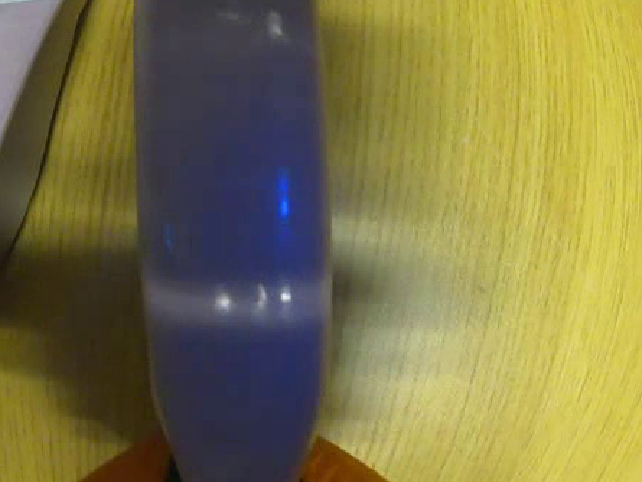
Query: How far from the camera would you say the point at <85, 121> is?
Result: about 4.6 in
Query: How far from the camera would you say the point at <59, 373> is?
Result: about 5.0 in
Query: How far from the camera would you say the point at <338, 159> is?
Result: about 5.2 in
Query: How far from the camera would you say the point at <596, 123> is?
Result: about 5.6 in
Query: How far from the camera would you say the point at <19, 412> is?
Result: about 4.9 in
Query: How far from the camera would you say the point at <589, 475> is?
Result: about 6.6 in
